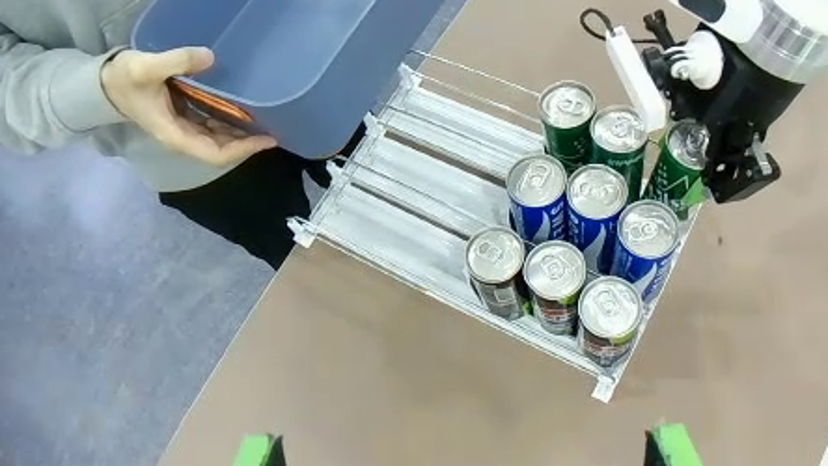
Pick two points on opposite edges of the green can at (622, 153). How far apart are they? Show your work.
True span ~ 4.7 cm
Edge pixels: (592, 153), (644, 153)
Span in pixels = 644 - 592 = 52 px
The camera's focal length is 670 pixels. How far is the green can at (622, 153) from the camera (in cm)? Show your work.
Depth = focal length * true span / span in pixels = 670 * 4.7 / 52 = 60.6 cm
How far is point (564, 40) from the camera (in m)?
0.79
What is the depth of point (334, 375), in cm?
66.7
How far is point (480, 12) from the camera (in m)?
0.83
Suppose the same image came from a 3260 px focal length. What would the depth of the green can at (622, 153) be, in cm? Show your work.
Depth = focal length * true span / span in pixels = 3260 * 4.7 / 52 = 294.7 cm
